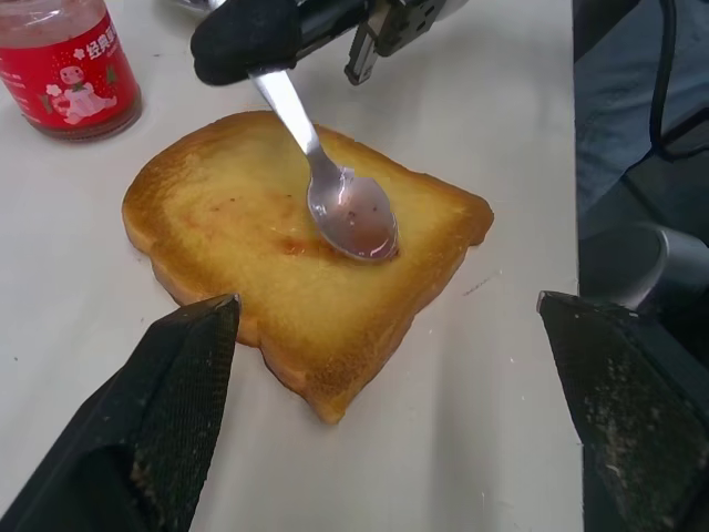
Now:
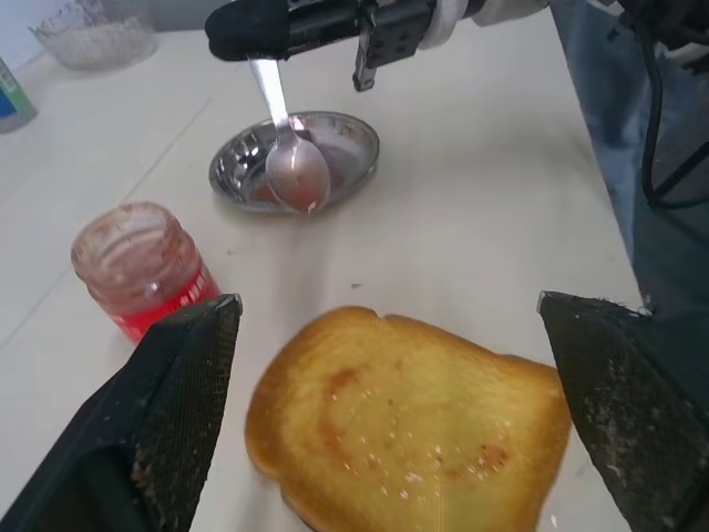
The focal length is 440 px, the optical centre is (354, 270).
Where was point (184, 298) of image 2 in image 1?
[79, 52]
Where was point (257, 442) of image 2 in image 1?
[135, 211]
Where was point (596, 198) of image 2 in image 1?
[555, 76]
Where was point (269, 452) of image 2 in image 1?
[146, 221]
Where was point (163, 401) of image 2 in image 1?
on the gripper
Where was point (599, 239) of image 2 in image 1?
[547, 110]
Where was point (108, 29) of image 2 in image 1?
out of view
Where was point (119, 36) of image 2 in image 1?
out of view
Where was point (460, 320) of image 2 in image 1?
[385, 152]
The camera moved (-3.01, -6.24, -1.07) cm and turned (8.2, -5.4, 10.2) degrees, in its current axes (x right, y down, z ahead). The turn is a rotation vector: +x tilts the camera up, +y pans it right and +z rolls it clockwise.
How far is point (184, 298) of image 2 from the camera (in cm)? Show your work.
In image 1: (79, 52)
Lens distortion: small
With the camera's turn undone = (79, 52) rotated by (-8.2, 5.4, -10.2) degrees = (120, 177)
Disparity in y = 177 - 298 = -121 px
Pixels from centre = 177 - 270 = -93 px
Depth = (focal length * move down - pixels from centre * move ahead) / disparity = (440 * (-6.24) - (-93) * (-1.07)) / (-121) = (-2745.6 - 99.51) / (-121) = -2845.11 / (-121) = 23.5 cm
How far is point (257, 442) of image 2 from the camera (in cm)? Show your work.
In image 1: (135, 211)
Lens distortion: small
With the camera's turn undone = (135, 211) rotated by (-8.2, 5.4, -10.2) degrees = (184, 309)
Disparity in y = 309 - 442 = -133 px
Pixels from centre = 309 - 270 = 39 px
Depth = (focal length * move down - pixels from centre * move ahead) / disparity = (440 * (-6.24) - 39 * (-1.07)) / (-133) = (-2745.6 - (-41.73)) / (-133) = -2703.87 / (-133) = 20.3 cm
